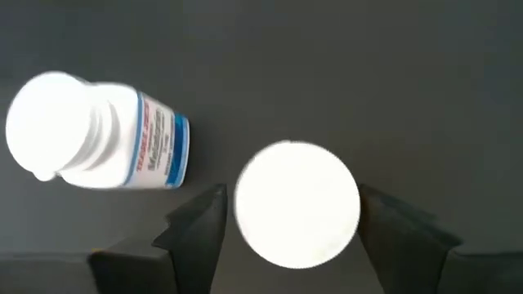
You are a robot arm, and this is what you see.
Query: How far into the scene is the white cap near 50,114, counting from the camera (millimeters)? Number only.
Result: 101
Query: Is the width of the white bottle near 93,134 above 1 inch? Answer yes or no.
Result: yes
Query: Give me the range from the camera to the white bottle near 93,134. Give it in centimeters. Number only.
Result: 10.3
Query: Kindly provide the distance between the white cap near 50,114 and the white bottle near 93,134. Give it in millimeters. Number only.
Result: 17
